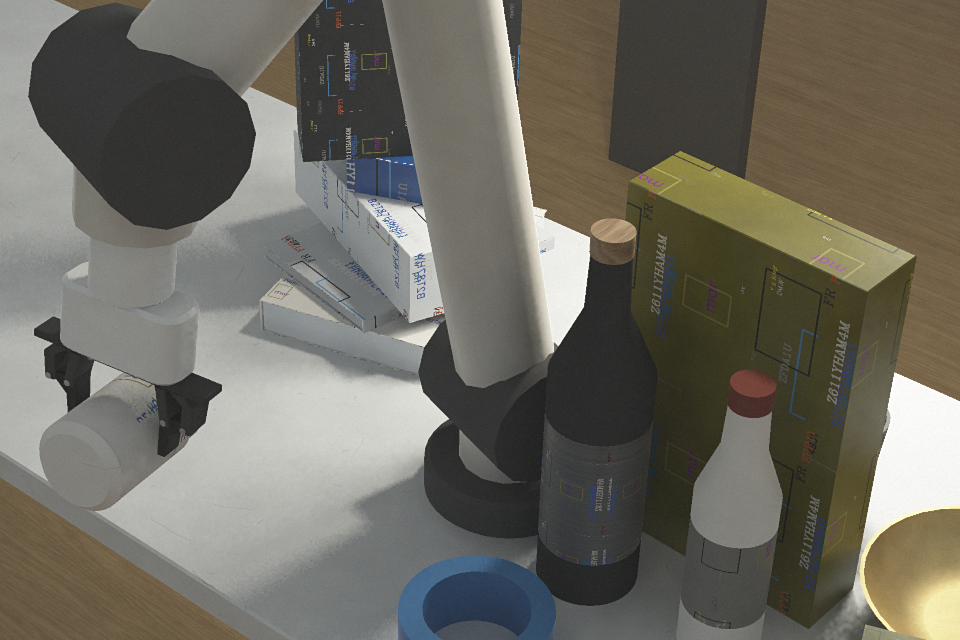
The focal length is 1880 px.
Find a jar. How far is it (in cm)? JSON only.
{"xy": [105, 445], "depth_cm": 118.0}
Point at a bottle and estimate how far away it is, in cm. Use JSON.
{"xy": [733, 522], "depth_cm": 124.4}
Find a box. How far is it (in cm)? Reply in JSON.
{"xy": [783, 321], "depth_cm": 124.7}
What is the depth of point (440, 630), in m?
1.35
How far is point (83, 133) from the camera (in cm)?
107.2
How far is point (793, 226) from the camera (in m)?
1.25
